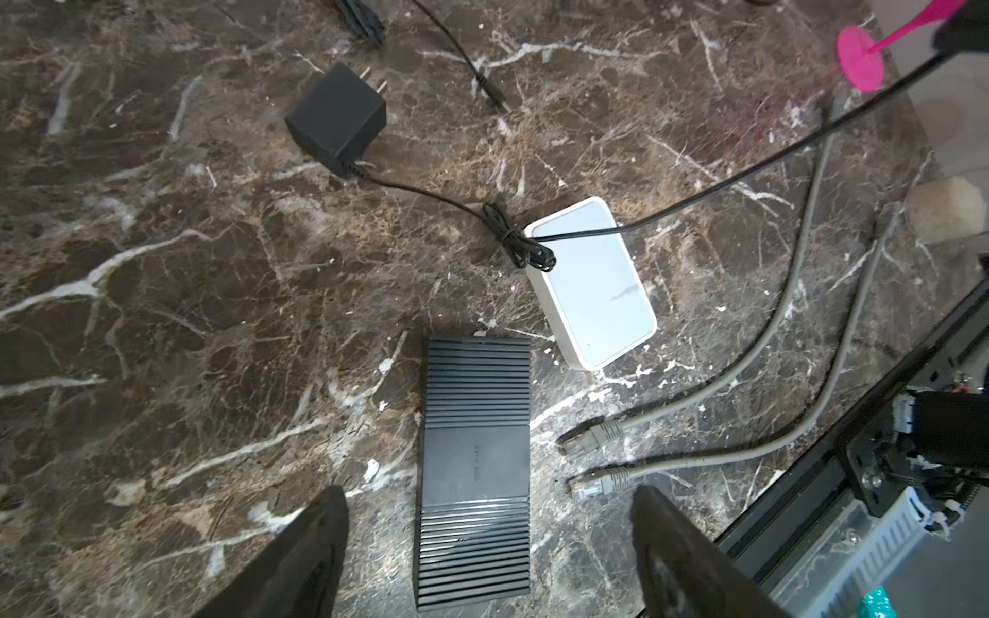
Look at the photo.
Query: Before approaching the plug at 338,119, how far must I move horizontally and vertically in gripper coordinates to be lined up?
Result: Move the gripper 3.4 in to the left and 3.5 in up.
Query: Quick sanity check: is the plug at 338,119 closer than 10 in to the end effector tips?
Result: Yes.
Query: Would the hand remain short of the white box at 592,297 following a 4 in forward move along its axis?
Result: Yes.
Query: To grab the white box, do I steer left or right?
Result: That's right.
